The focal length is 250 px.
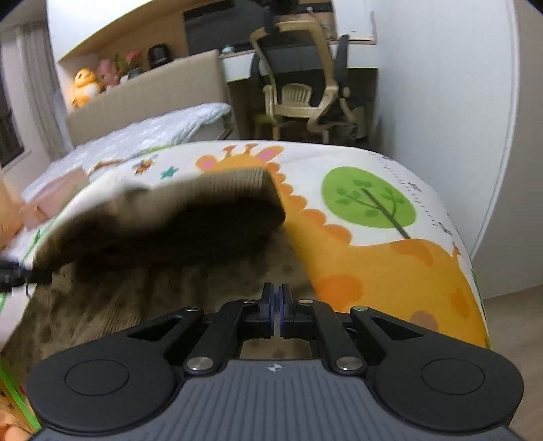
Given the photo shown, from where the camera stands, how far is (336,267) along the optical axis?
0.748 ft

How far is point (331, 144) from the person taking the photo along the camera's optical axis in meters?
1.433

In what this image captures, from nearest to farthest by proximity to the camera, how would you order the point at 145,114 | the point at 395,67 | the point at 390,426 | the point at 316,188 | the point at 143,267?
the point at 390,426 → the point at 143,267 → the point at 316,188 → the point at 395,67 → the point at 145,114

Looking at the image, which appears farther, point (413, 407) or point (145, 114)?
point (145, 114)

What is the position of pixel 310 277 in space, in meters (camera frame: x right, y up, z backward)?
(0.031, -0.042, -0.224)

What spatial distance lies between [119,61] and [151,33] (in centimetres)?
36.6

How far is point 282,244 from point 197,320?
0.171 m

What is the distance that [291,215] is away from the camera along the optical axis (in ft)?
0.994

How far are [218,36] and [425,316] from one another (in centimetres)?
187.7

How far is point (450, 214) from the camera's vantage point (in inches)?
25.90

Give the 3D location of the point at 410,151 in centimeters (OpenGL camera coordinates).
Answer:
(59.6, 35.1, -96.7)

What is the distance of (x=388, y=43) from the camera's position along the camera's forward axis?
88.7cm

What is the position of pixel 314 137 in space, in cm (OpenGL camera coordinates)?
(24.4, 58.3, -149.8)

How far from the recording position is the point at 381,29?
0.898 metres

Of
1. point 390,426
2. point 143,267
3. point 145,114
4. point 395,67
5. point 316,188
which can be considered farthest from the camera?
point 145,114

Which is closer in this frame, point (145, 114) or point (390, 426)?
point (390, 426)

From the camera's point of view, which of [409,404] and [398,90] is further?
[398,90]

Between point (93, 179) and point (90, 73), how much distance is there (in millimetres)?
1684

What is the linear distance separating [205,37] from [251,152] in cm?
154.2

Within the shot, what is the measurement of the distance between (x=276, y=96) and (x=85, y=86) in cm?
165.9

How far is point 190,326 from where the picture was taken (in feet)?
0.241

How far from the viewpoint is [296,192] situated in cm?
34.0

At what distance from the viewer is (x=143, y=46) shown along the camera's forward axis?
145.2cm
